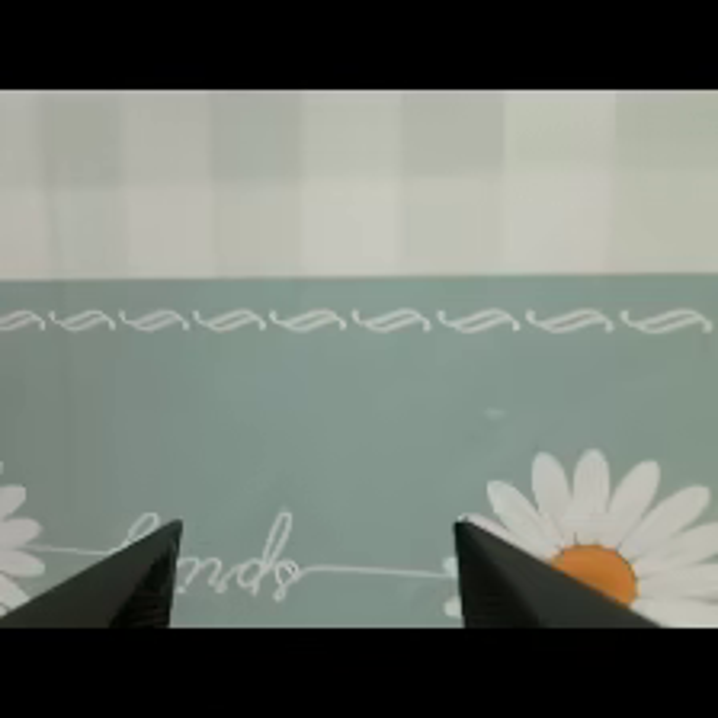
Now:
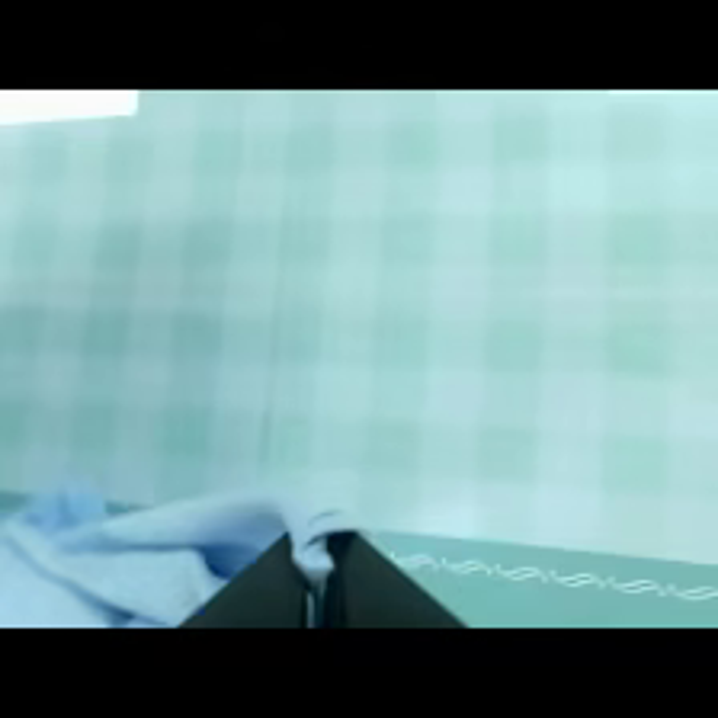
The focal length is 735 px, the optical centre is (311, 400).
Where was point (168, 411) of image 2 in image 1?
out of view
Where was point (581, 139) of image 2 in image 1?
out of view
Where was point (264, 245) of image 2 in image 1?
out of view
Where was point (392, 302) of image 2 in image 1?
out of view
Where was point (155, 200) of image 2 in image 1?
out of view
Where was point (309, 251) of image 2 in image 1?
out of view
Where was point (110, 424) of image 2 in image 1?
out of view
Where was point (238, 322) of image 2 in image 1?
out of view
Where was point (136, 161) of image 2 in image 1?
out of view
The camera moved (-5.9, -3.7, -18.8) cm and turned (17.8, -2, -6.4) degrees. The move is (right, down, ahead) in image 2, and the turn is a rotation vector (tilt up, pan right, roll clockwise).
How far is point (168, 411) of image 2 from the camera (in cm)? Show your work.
In image 1: out of view, so can't triangulate
Depth by eye ≈ 55.3 cm
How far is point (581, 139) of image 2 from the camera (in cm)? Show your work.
In image 1: out of view, so can't triangulate
Depth by eye ≈ 51.2 cm
